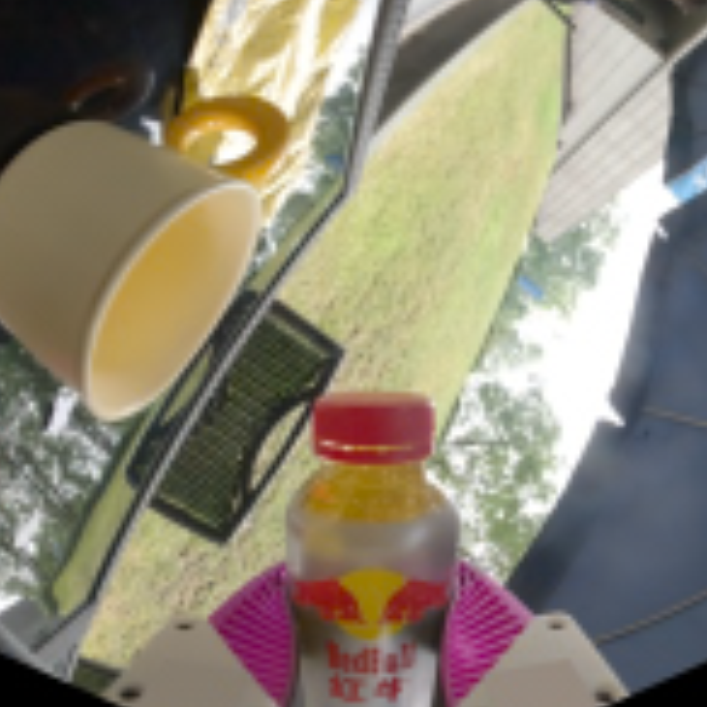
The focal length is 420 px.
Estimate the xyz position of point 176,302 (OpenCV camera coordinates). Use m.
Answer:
(-0.074, -0.022, 0.168)

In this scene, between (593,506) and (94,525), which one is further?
(593,506)

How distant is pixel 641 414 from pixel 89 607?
81.30 inches

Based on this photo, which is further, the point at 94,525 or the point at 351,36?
the point at 94,525

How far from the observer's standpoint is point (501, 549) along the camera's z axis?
14.414 ft

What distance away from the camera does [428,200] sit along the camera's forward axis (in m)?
3.53

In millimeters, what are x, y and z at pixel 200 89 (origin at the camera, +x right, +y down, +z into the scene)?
(-75, -131, 167)

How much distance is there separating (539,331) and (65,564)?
213.03 inches

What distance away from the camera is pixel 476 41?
7.744ft

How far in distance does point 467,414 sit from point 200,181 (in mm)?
4977

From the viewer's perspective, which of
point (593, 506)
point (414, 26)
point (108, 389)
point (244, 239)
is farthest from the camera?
point (414, 26)

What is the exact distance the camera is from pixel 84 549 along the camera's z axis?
0.38m

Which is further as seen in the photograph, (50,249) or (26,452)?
(26,452)

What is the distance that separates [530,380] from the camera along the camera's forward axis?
4885 mm

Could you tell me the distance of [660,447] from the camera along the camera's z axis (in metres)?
1.41

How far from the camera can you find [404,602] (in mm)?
95

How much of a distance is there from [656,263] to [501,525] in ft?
11.90

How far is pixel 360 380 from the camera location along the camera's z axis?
3.80 meters

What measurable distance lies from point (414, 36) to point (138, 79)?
3036 mm

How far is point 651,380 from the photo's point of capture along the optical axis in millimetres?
1645

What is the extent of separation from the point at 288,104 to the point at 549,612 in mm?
1830

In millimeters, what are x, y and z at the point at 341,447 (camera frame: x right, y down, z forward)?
(-3, 24, 107)

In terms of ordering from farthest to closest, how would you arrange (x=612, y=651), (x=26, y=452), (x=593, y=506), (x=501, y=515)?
(x=501, y=515) → (x=593, y=506) → (x=612, y=651) → (x=26, y=452)
